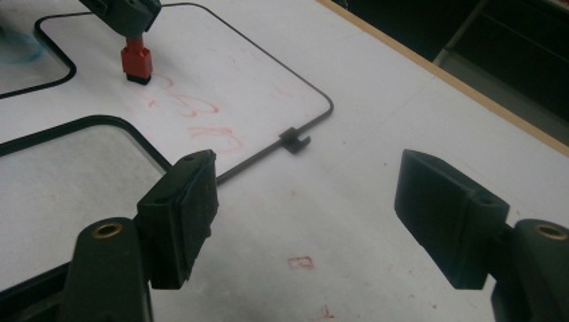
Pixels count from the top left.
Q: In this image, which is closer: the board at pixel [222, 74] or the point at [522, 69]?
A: board at pixel [222, 74]
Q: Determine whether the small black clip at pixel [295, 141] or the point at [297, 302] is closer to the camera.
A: point at [297, 302]
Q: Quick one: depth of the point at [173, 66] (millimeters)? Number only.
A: 235
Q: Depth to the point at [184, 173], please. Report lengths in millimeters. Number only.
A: 83
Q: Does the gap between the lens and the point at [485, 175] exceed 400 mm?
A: no
